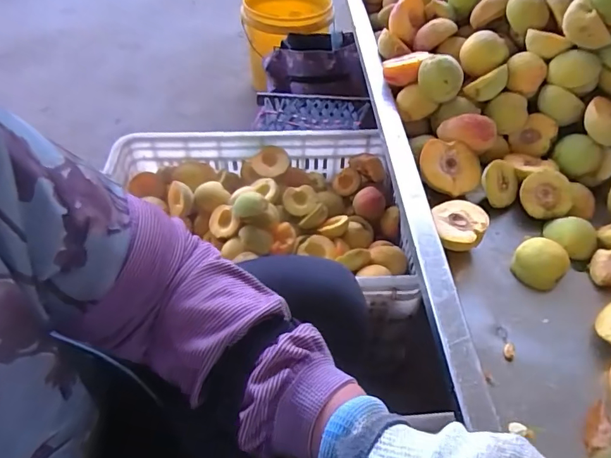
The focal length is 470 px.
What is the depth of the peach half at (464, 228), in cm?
52.5
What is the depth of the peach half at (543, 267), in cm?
50.1
